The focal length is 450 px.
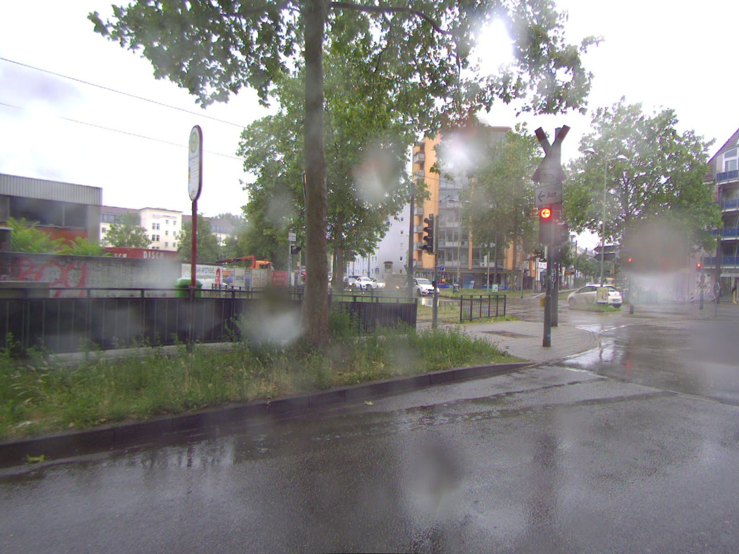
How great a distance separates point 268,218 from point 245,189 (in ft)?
11.0

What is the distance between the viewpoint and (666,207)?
35.2 metres

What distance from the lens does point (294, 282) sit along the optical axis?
6.95 m

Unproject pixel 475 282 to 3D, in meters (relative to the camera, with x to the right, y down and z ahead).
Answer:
(16.05, 0.82, 68.27)

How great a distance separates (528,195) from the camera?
1076 cm

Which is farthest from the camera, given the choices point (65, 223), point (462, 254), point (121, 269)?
point (462, 254)

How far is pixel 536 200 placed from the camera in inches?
428

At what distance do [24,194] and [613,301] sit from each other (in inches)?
1235

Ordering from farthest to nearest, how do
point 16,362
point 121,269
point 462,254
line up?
point 462,254 → point 121,269 → point 16,362

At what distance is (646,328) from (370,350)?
1101cm

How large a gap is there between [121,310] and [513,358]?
647 cm

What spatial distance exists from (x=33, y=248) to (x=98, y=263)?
1941mm

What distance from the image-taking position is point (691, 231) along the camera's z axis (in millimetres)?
35417

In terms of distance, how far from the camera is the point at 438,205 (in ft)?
220

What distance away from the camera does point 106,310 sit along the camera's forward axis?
21.5 ft

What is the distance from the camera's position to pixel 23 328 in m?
5.89

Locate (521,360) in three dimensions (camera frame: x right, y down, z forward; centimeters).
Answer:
(275, 145, 818)

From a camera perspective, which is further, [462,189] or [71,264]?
[462,189]

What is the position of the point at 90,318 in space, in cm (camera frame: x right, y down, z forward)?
(-394, 56, 645)

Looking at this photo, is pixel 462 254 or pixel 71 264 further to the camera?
pixel 462 254

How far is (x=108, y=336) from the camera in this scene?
655cm

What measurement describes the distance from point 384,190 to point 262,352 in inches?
1023
